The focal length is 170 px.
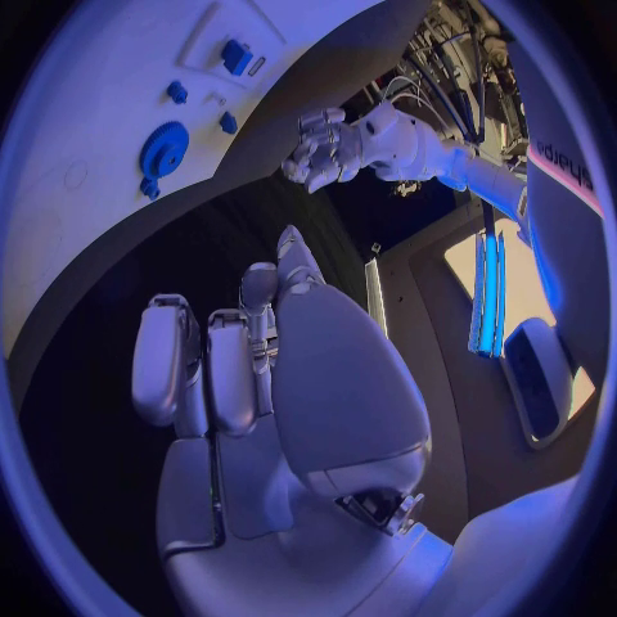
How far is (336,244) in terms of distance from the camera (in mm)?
2052

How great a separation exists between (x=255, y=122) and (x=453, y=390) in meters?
1.744

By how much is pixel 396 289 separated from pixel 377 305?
1.094 ft

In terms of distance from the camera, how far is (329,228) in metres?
2.066

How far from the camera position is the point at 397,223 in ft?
8.599

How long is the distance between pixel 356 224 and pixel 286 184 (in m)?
1.818

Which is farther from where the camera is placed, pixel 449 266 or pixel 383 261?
pixel 383 261

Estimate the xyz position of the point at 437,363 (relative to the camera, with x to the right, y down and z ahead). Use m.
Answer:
(1.231, 0.403, 1.292)

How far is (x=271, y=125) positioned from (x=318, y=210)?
1.782m

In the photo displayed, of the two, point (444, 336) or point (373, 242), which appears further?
point (373, 242)

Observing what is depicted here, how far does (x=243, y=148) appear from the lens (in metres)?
0.290

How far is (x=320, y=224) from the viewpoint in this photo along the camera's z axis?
1.827 meters

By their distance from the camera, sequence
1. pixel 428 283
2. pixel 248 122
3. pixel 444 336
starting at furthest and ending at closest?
1. pixel 428 283
2. pixel 444 336
3. pixel 248 122

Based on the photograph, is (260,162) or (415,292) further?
(415,292)

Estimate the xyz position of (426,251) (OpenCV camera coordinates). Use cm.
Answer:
(181.6, -68.3, 215.6)

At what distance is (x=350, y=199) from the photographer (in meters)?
2.576

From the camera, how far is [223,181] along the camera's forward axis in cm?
34.8

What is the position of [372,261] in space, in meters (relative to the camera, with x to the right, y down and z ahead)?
(1.236, -0.684, 2.968)

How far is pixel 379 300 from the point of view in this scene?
231.6 cm

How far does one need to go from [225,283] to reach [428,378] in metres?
1.681

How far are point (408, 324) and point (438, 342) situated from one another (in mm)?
430

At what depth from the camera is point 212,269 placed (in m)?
0.625

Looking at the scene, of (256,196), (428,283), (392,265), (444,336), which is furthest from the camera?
(392,265)
